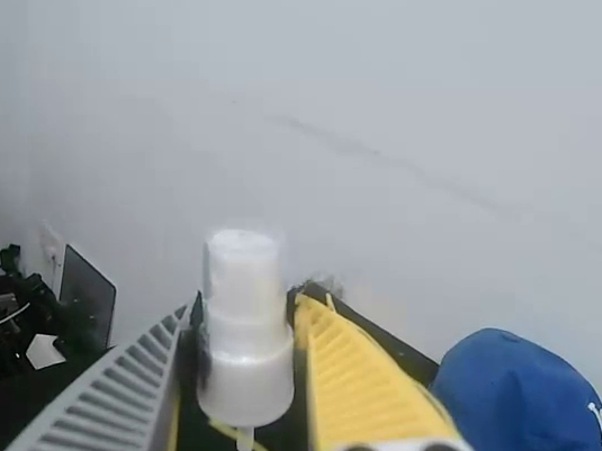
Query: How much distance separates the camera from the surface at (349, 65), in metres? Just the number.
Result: 0.752
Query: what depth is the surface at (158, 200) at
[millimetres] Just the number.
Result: 1139
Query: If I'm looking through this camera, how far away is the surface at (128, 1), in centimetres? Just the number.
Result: 113.6
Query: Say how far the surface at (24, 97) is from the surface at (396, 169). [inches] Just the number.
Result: 55.3
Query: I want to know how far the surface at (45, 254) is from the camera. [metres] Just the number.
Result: 1.637
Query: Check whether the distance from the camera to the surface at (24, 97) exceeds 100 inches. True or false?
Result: False.
